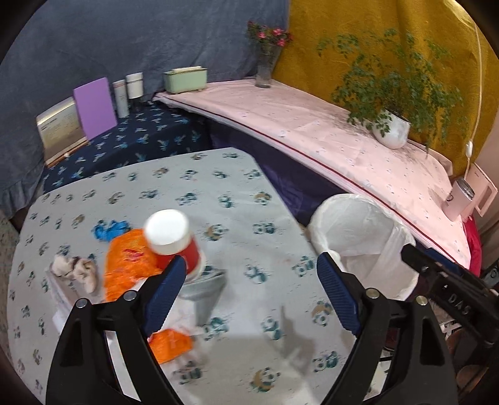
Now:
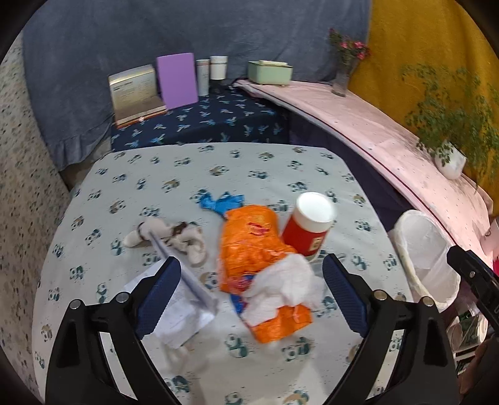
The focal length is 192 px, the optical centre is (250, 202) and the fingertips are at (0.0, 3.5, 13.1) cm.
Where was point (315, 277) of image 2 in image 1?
[181, 301]
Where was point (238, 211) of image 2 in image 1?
[118, 238]
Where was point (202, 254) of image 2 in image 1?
[93, 284]
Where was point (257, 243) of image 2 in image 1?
[130, 270]
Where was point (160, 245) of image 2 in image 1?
[52, 281]
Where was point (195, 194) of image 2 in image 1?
[95, 226]
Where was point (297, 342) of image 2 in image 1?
[187, 366]
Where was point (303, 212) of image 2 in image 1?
[150, 236]
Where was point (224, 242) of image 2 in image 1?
[106, 271]
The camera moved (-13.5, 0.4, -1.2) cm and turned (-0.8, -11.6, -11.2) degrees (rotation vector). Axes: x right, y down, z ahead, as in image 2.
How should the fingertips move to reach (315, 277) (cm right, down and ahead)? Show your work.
Match in image 1: (181, 301)
Lens distortion: too large to triangulate
Estimated depth ≈ 18.9 cm
Right of the camera ≈ 7.1 cm
Down from the camera ≈ 8.2 cm
Offset = (right, down, depth) - fingertips = (7.1, 8.2, 18.9) - (0.0, 3.5, 13.1) = (7.1, 4.7, 5.8) cm
Would closing now pinch that exact spot? no
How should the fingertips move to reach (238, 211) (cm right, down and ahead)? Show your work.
Match in image 1: (118, 238)
Lens distortion: too large to triangulate
Estimated depth ≈ 27.8 cm
Right of the camera = (x - centre x) × depth / focal length = (238 - 250) × 27.8 / 192 = -1.7 cm
Down from the camera = (y - centre y) × depth / focal length = (211 - 202) × 27.8 / 192 = 1.3 cm
Offset = (right, down, depth) - fingertips = (-1.7, 1.3, 27.8) - (0.0, 3.5, 13.1) = (-1.7, -2.2, 14.7) cm
Would closing now pinch that exact spot? no
